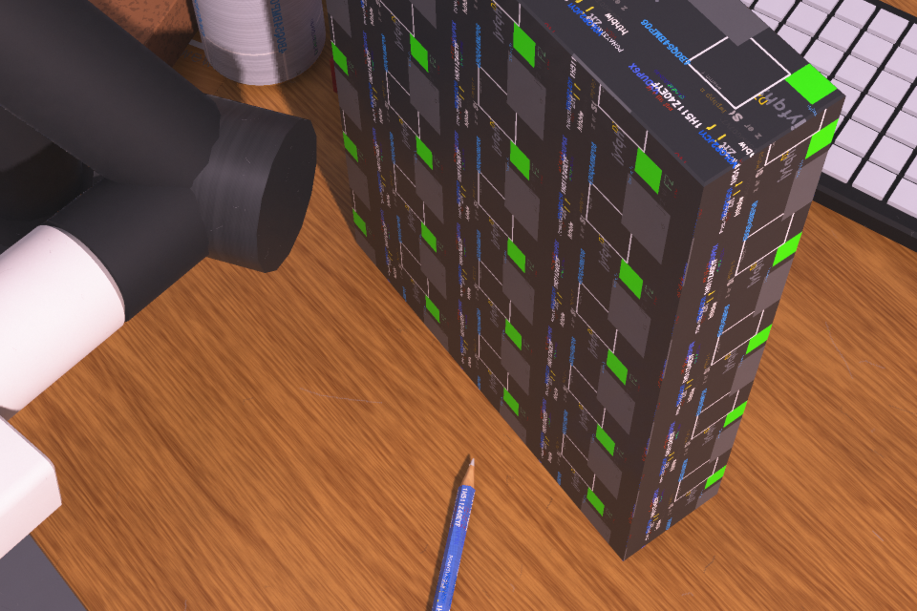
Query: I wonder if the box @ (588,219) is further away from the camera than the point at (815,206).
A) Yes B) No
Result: B)
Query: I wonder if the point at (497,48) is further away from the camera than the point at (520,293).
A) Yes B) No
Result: B)
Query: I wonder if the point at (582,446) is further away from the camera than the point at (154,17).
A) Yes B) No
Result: B)
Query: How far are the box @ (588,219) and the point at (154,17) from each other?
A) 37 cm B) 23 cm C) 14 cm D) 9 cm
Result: A)
